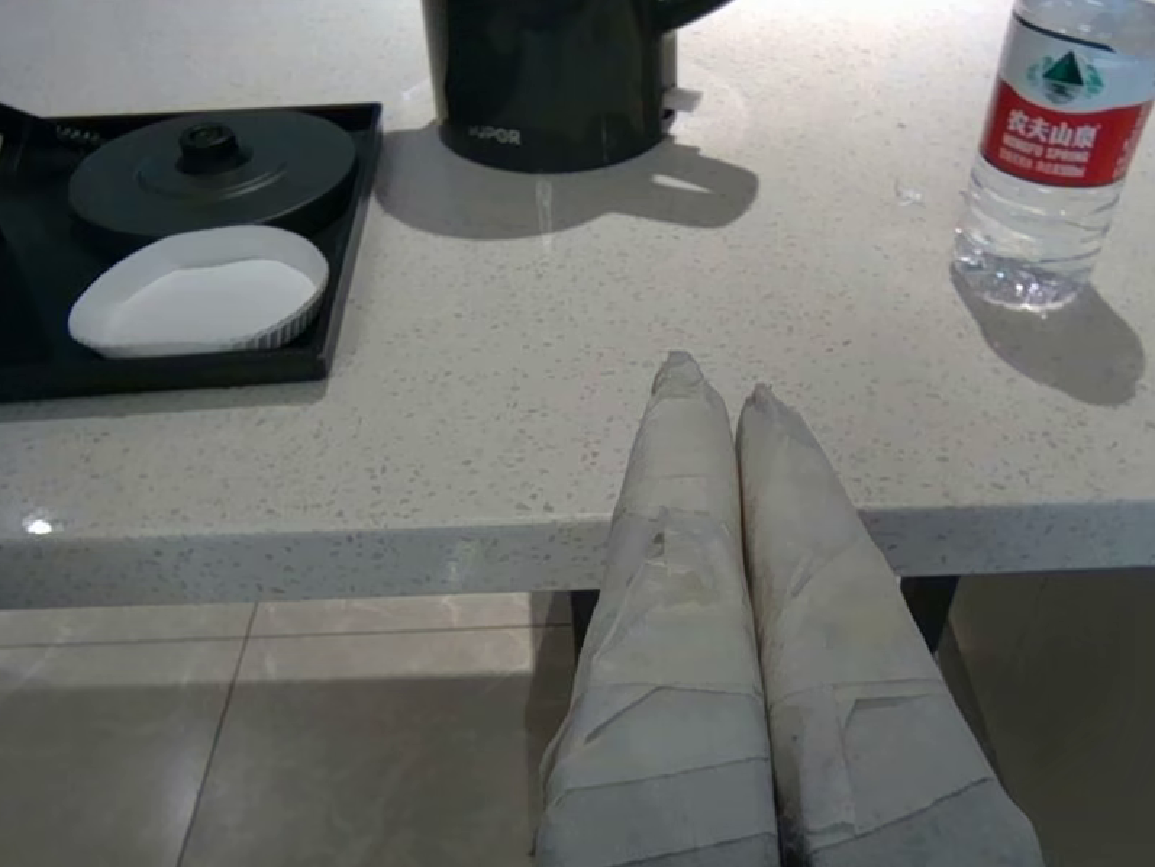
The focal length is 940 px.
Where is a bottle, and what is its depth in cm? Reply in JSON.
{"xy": [1102, 10], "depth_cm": 33.3}
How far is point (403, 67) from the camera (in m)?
0.595
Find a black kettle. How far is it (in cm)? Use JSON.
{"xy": [548, 29], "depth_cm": 46.0}
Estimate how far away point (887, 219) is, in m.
0.466
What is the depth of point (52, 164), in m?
0.493
